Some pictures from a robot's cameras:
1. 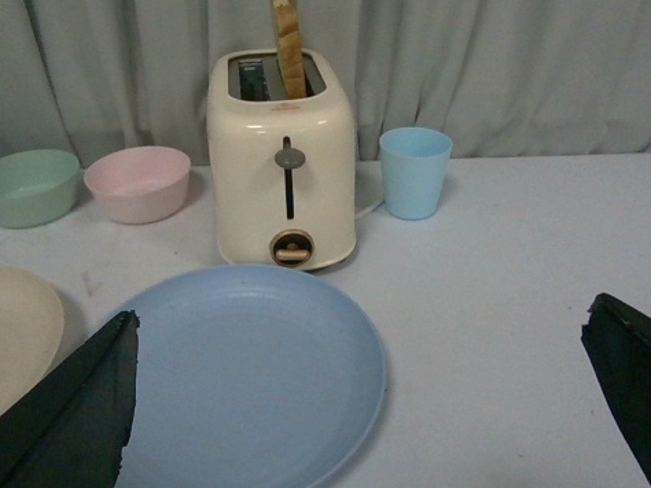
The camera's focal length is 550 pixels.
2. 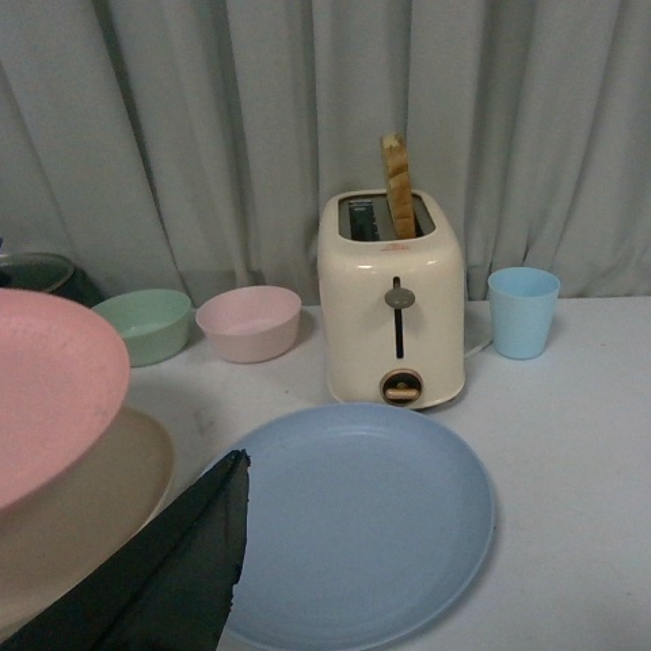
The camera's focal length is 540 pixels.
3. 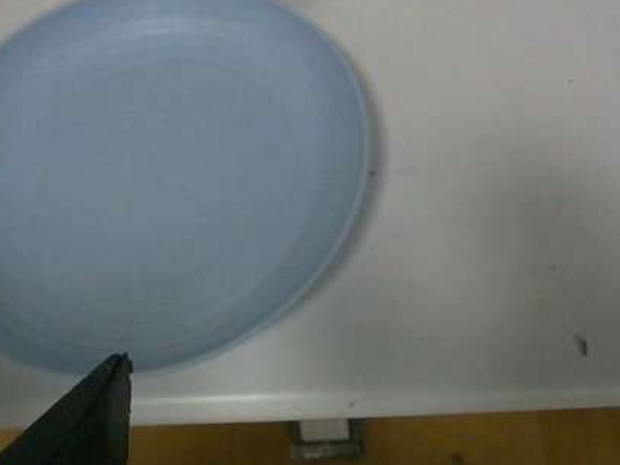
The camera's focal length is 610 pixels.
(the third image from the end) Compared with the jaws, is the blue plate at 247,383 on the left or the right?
left
